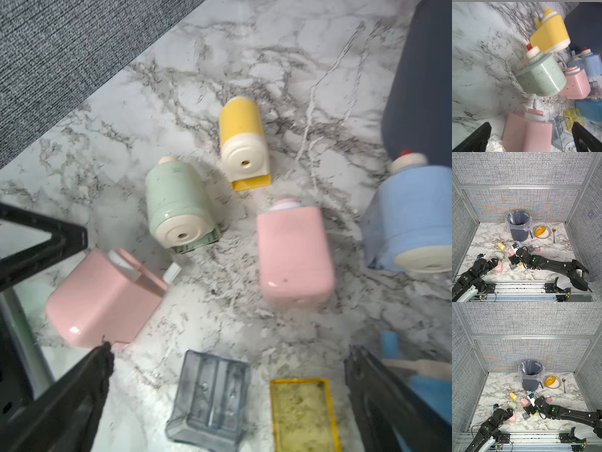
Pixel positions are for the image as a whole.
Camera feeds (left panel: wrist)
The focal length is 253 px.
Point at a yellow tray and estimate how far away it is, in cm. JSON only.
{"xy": [303, 414], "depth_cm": 20.7}
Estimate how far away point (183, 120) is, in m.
0.397
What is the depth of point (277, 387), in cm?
21.9
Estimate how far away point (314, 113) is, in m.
0.348
